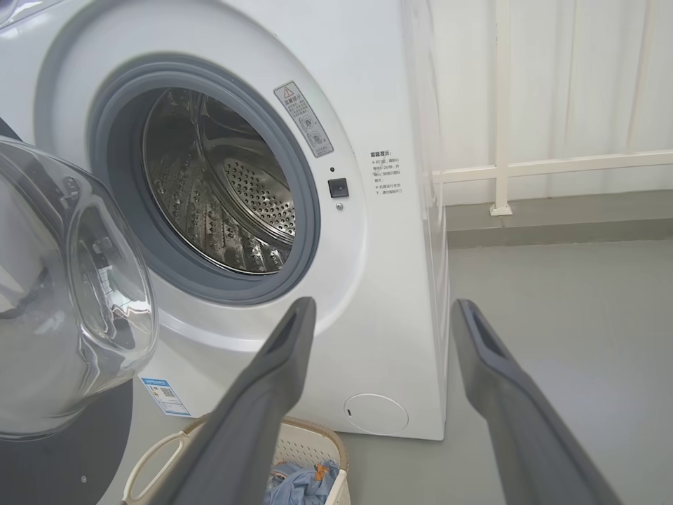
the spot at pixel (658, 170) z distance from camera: 104.2 centimeters.
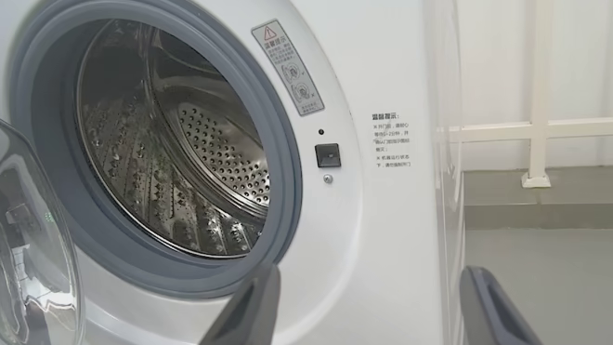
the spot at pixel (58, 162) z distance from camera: 55.5 centimeters.
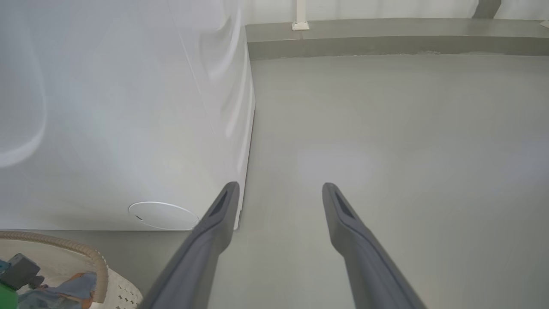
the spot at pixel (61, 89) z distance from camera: 14.9 centimeters.
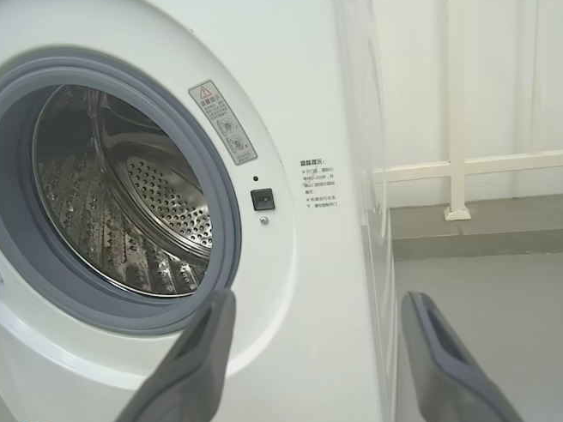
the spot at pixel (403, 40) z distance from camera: 112.0 centimeters.
